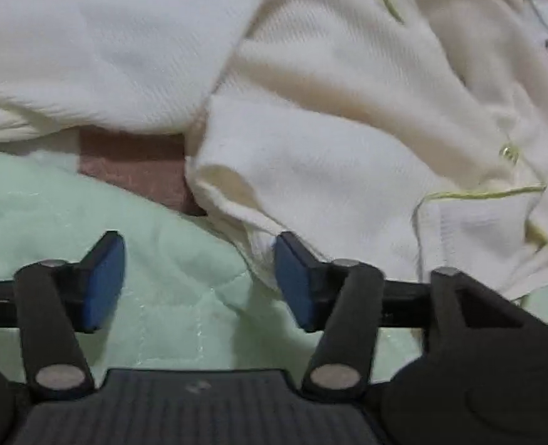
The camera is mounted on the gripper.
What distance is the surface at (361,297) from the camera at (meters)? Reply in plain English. The camera sees the surface at (361,297) at a depth of 0.093 m.
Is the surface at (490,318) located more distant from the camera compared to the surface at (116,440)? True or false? True
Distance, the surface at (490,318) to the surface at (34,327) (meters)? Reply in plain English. The surface at (34,327) lies at a distance from the surface at (490,318) of about 0.087 m.
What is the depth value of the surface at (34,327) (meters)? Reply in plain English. The surface at (34,327) sits 0.073 m from the camera.
